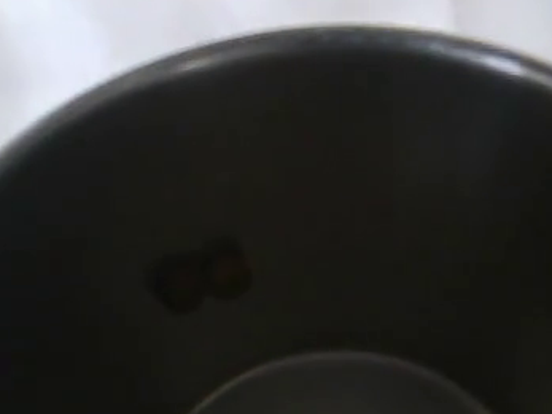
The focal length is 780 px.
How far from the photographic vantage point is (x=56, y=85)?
1.803 ft

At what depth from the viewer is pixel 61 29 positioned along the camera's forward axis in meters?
0.55

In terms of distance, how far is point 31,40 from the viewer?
55.0 cm

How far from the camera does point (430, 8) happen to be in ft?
1.88
